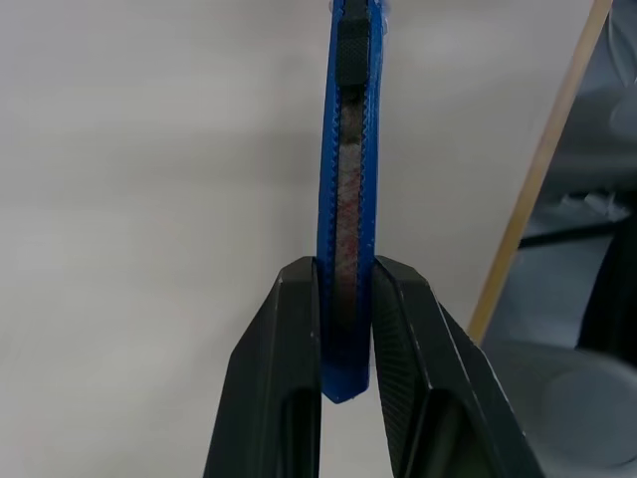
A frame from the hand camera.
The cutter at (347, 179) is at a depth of 9.0 cm.
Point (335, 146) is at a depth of 9.1 cm.
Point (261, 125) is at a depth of 11.7 cm.
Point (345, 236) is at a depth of 8.8 cm.
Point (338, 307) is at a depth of 8.6 cm.
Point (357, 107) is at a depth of 9.2 cm.
